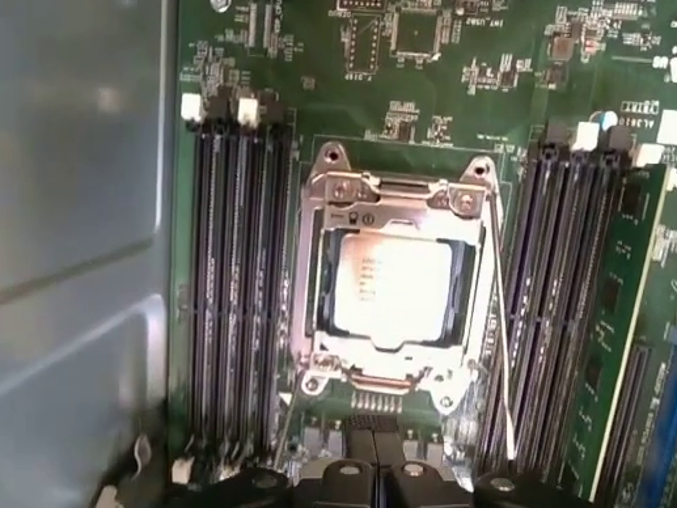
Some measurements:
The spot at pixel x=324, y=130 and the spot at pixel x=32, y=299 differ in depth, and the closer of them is the spot at pixel x=32, y=299.
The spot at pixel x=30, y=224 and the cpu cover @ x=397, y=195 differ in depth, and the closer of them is the spot at pixel x=30, y=224.
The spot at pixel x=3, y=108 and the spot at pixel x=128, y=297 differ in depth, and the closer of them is the spot at pixel x=3, y=108.
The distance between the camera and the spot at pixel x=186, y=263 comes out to 208 millimetres.
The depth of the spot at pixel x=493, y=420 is 208 millimetres.
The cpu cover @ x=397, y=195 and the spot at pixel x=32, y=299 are 122 millimetres apart.
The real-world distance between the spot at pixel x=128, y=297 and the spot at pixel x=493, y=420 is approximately 150 millimetres.
